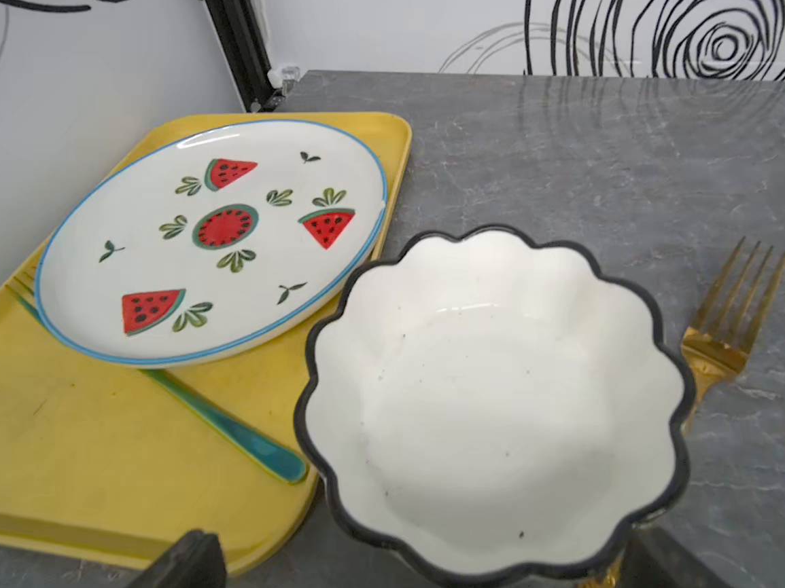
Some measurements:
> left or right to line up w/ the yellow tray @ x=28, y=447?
left
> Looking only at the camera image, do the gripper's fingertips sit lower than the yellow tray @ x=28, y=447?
yes
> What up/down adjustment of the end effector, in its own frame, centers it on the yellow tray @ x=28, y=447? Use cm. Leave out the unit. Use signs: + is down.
7.0
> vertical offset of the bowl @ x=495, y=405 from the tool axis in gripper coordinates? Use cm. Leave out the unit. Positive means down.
4.3
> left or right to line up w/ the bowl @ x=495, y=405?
right
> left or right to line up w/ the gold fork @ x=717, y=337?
right
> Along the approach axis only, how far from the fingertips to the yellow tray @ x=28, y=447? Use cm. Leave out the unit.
9.6
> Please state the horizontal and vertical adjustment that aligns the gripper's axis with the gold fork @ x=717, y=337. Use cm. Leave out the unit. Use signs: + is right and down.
14.1, 2.9
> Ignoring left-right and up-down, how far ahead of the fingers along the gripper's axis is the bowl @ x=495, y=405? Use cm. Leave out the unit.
9.2
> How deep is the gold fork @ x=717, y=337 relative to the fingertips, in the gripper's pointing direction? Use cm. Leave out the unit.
12.1
